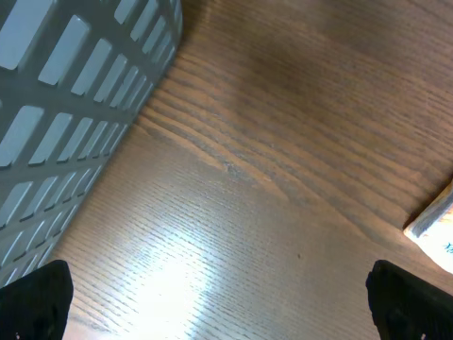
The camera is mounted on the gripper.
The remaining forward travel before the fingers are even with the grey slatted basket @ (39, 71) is 49 millimetres.
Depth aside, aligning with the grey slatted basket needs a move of 67 millimetres to the left and 55 millimetres up.
